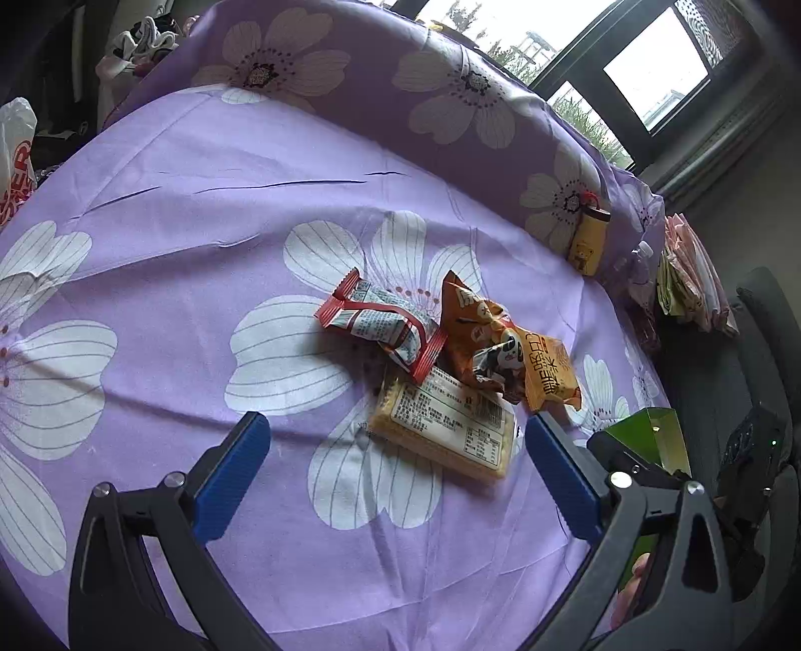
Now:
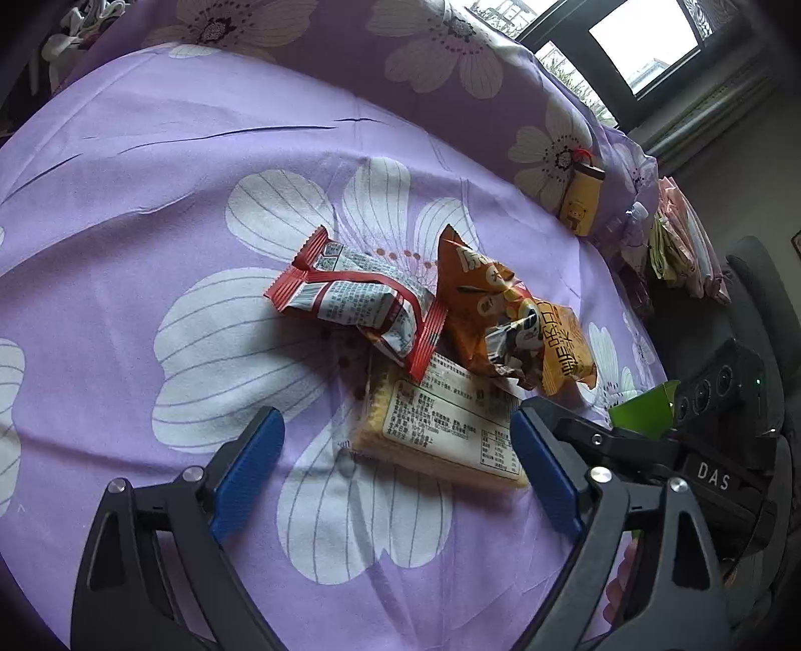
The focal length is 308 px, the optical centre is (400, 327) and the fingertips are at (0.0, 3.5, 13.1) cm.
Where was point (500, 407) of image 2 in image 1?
[485, 412]
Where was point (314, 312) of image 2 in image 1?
[348, 329]
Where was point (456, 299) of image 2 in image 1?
[455, 327]
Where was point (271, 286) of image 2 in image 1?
[318, 309]
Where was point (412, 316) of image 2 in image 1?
[418, 337]
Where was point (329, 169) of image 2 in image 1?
[361, 221]
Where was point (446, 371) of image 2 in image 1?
[442, 380]
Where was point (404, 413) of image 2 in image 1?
[407, 405]
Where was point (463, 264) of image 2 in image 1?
[460, 301]
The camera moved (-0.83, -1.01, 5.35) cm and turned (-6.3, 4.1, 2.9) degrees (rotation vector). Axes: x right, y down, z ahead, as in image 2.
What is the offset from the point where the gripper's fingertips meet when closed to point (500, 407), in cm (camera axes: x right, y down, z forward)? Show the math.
Same point in image 1: (485, 412)
Lens distortion: small
Corrected for the turn = (485, 412) rotated by (6.3, -4.1, -2.9) degrees = (463, 372)
Disparity in x = 463 - 500 = -37 px
Pixels from centre = 463 - 400 = 63 px
Depth = (focal length * move right - pixels from centre * move ahead) / disparity = (308 * (-0.83) - 63 * 5.35) / (-37) = (-255.64 - 337.05) / (-37) = -592.69 / (-37) = 16.0 cm
Right of the camera ~ 5.5 cm
Down from the camera ~ 4.4 cm
From the fingertips = (right, down, depth) - fingertips = (5.5, 4.4, 16.0) - (0.0, 3.5, 13.1) = (5.5, 0.9, 2.9) cm
Between the fingers? no
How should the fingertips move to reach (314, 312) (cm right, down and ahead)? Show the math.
Same point in image 1: (348, 329)
Lens distortion: too large to triangulate
Depth by eye ~ 12.2 cm
Right of the camera = (x - centre x) * depth / focal length = (314 - 400) * 12.2 / 308 = -3.4 cm
Down from the camera = (y - centre y) * depth / focal length = (312 - 327) * 12.2 / 308 = -0.6 cm
From the fingertips = (right, down, depth) - fingertips = (-3.4, -0.6, 12.2) - (0.0, 3.5, 13.1) = (-3.4, -4.1, -0.9) cm
Between the fingers? no
